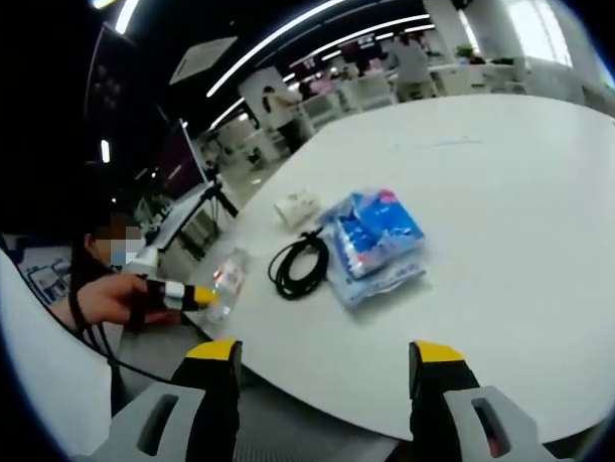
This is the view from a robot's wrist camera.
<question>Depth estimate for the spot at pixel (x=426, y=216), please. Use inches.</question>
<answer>~11 inches.</answer>
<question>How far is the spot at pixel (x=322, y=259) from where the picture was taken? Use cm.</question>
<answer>~31 centimetres.</answer>
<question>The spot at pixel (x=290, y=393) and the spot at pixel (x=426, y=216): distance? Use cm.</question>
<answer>~31 centimetres.</answer>
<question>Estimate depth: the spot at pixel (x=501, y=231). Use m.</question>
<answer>~0.20 metres.</answer>
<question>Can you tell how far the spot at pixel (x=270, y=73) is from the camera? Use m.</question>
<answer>~3.54 metres.</answer>
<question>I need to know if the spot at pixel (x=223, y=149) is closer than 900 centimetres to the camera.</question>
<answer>Yes.</answer>
